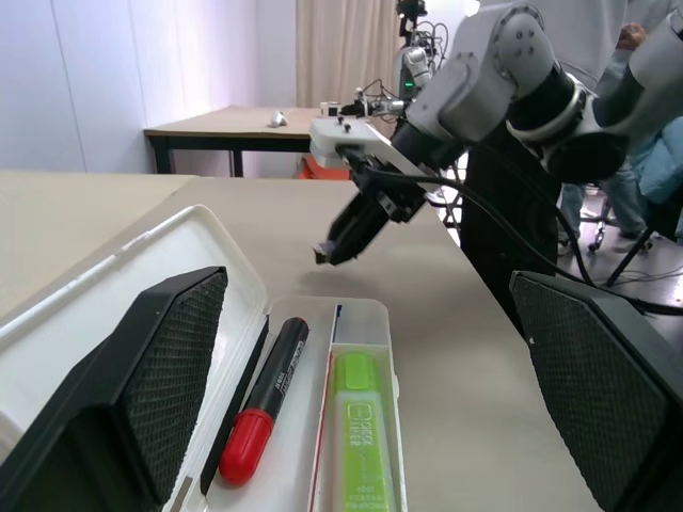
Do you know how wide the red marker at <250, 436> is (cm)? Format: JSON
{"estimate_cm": 1.6}
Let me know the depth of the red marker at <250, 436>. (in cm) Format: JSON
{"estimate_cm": 19.3}
